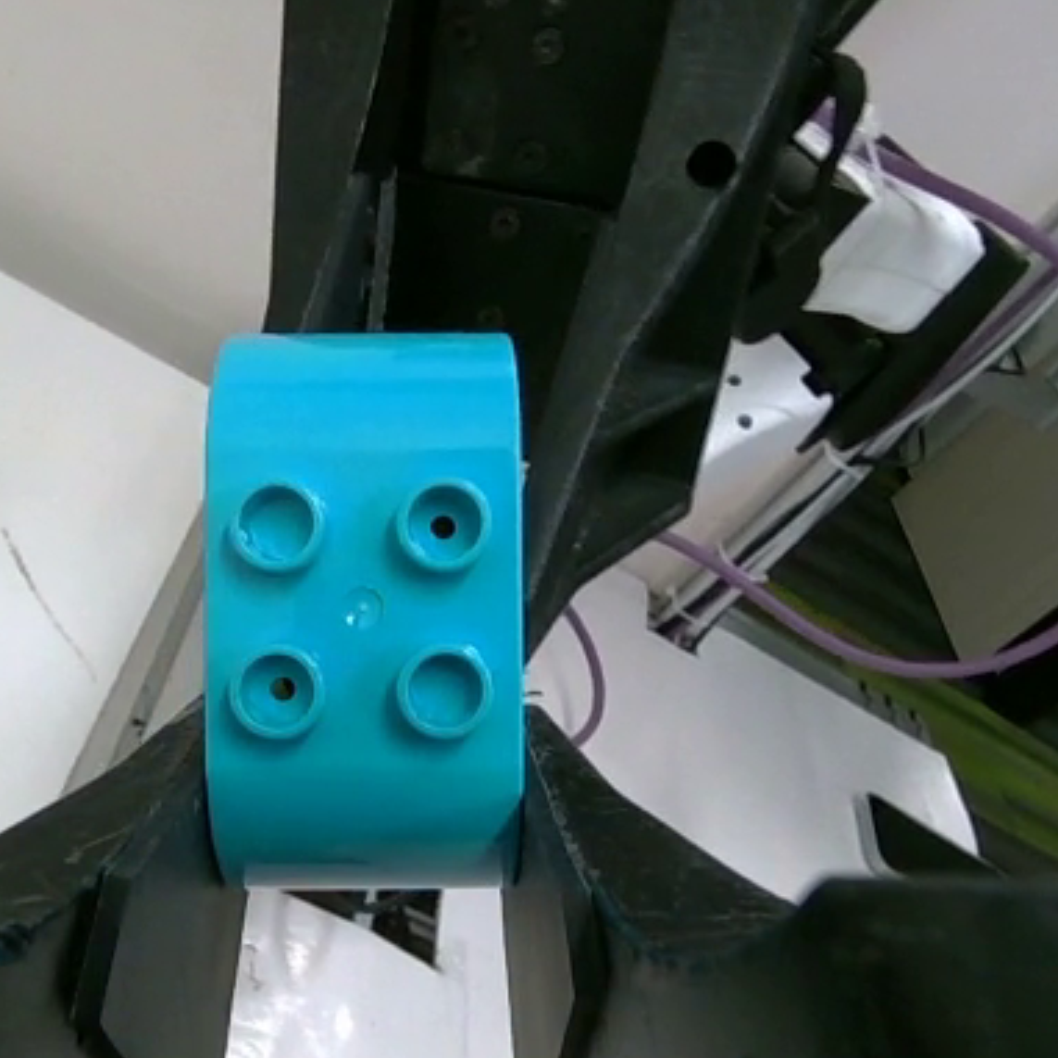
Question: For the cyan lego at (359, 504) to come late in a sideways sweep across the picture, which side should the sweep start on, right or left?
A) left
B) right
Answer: B) right

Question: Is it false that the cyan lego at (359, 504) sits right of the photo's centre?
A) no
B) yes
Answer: B) yes

